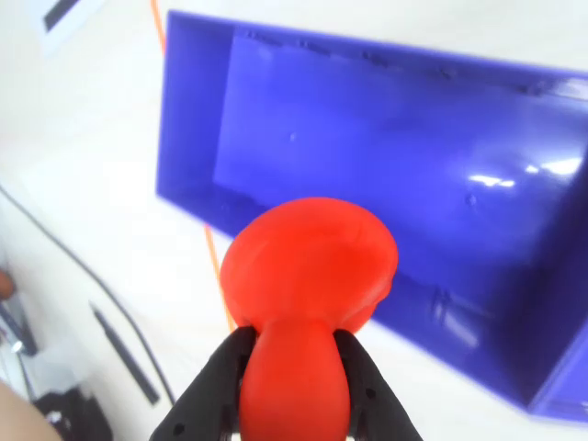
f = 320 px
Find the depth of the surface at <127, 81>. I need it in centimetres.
around 30.3 centimeters
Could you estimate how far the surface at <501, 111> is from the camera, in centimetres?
around 14.4 centimeters
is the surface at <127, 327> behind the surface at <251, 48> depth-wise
yes
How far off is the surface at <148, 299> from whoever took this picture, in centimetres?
around 32.8 centimeters
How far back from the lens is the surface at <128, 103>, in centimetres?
around 30.8 centimeters
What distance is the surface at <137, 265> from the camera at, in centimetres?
around 33.2 centimeters
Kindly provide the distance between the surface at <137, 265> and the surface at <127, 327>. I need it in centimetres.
around 7.5 centimeters
